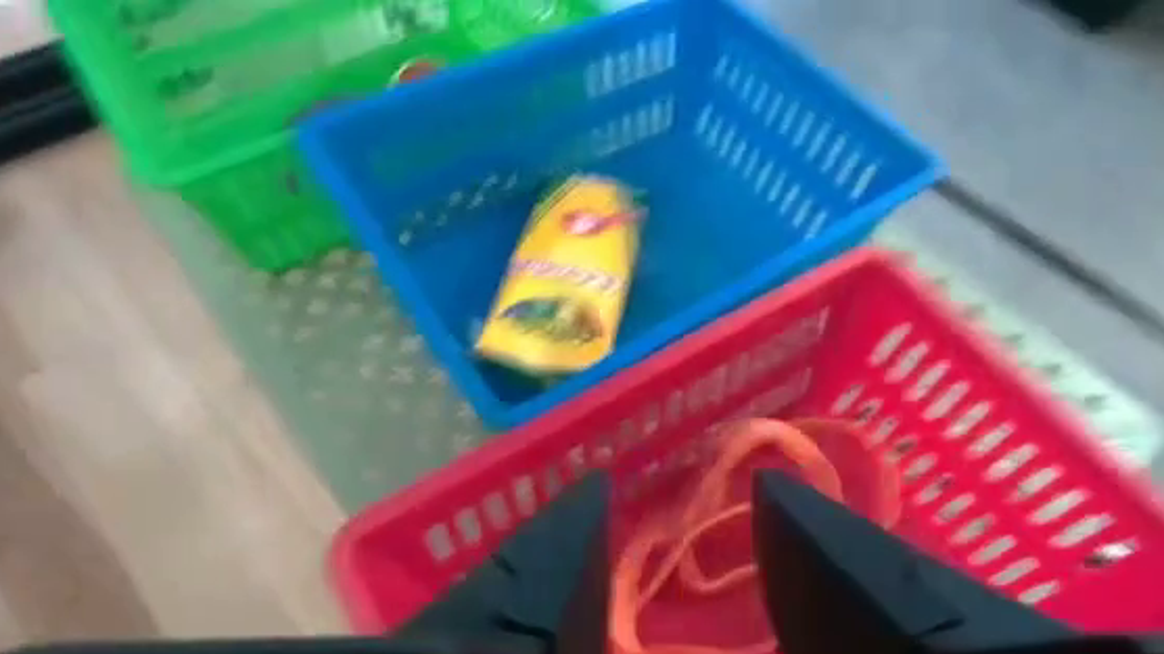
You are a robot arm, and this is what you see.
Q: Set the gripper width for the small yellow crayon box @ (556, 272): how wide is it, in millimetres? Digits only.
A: 37
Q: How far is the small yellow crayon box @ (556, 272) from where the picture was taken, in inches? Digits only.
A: 8
